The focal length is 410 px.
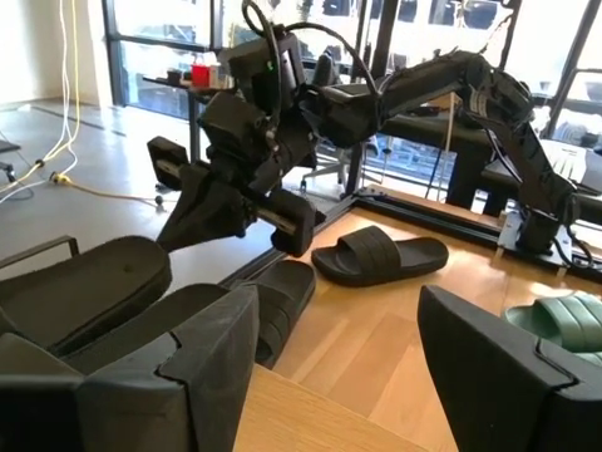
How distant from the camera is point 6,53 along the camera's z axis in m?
4.060

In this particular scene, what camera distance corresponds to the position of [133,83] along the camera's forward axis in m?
4.743

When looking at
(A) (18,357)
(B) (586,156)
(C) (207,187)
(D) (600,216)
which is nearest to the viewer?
(A) (18,357)

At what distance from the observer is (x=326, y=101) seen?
1.410 ft

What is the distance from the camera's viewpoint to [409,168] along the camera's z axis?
2.752m

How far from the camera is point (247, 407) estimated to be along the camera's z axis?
0.806ft

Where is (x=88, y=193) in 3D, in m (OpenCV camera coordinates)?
(-1.505, -0.226, 2.850)

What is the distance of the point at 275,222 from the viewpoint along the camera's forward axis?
0.386 metres

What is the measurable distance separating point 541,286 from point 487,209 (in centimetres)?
44.7

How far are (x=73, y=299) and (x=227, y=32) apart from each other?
13.064 ft

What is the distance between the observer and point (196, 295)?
292 mm

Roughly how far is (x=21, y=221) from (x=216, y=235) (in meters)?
2.590

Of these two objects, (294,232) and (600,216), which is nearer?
(294,232)

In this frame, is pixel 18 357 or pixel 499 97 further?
pixel 499 97

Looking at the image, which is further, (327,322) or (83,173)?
(83,173)

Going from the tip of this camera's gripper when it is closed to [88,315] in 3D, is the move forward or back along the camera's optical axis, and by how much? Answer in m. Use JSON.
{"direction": "forward", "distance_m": 0.142}

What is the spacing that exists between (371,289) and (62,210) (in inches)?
101.08

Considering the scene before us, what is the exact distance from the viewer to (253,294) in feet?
0.318

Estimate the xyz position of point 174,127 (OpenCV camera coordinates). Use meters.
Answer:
(-1.361, -1.061, 4.367)

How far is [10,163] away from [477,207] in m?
3.359

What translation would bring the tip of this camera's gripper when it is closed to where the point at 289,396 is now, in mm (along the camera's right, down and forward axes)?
(-17, 88, 147)

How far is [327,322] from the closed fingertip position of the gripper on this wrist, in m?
0.440

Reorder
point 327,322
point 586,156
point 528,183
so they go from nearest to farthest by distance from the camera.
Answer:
point 327,322 < point 528,183 < point 586,156

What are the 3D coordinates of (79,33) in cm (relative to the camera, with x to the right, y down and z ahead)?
(-243.2, -211.3, 441.9)

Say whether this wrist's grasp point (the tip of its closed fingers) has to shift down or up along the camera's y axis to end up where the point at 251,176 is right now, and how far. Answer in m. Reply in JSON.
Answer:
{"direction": "up", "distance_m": 0.066}

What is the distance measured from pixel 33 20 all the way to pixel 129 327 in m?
5.200

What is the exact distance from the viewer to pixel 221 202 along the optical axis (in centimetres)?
37.0
